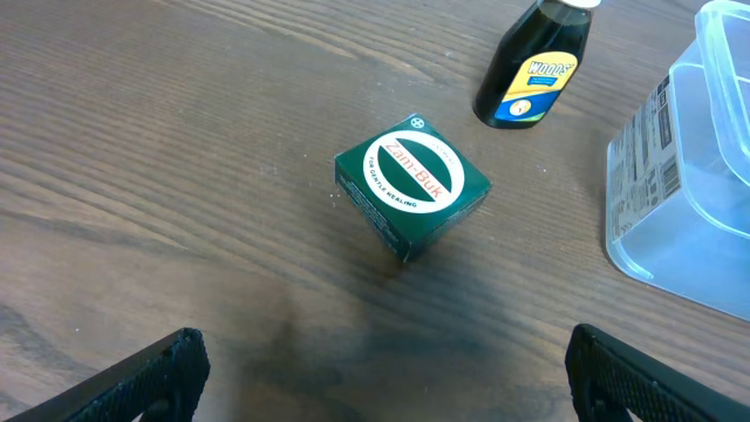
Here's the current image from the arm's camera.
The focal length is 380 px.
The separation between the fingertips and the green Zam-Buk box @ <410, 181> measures 123 mm.
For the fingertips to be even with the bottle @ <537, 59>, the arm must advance 168 mm.
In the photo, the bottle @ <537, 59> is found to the right of the gripper.
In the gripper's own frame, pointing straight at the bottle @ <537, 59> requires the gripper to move up.
